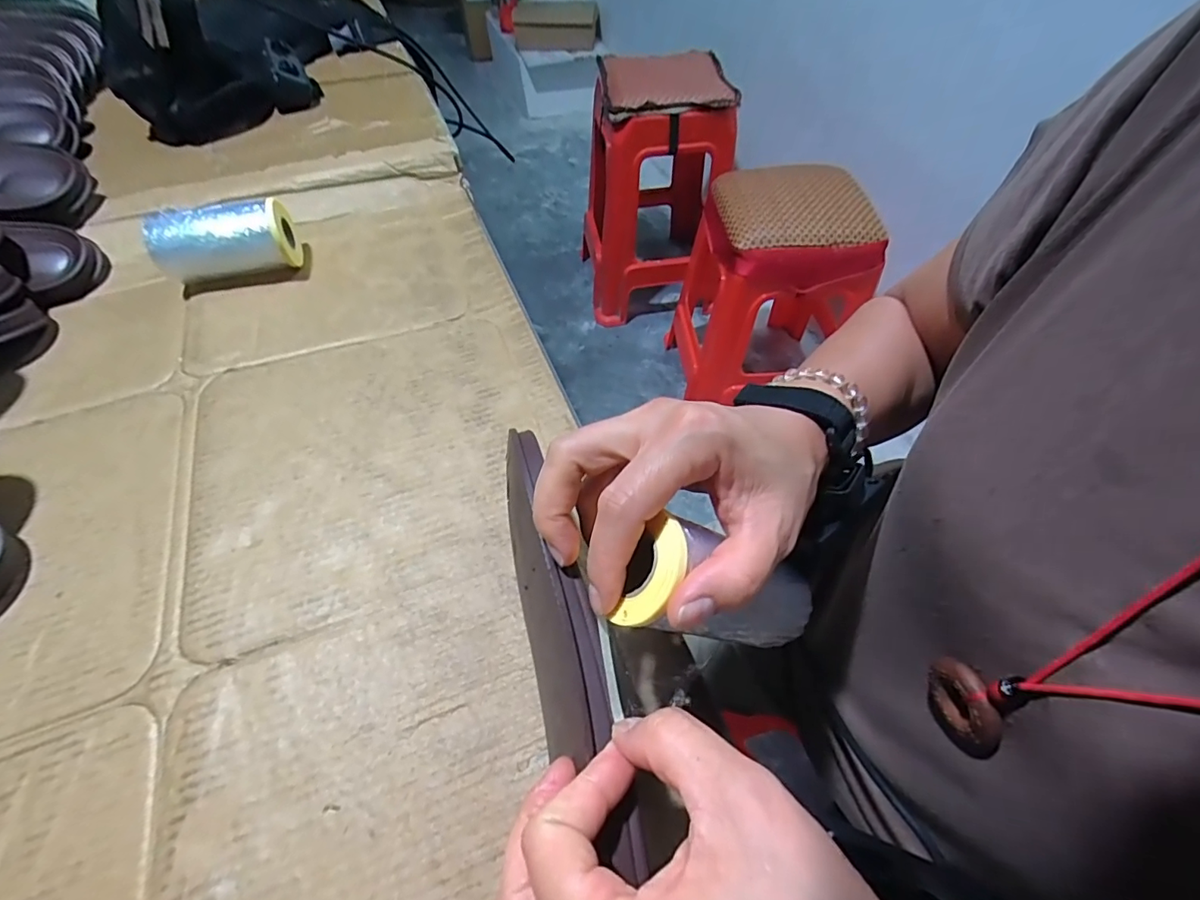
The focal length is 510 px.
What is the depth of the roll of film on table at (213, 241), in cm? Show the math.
Edges: (146, 251), (292, 230)
Real span ≈ 13.3 cm
Apparent span = √((292 - 146)² + (251 - 230)²) = 148 px
Depth = focal length × real span / apparent span = 510 × 13.3 / 148 = 45.8 cm
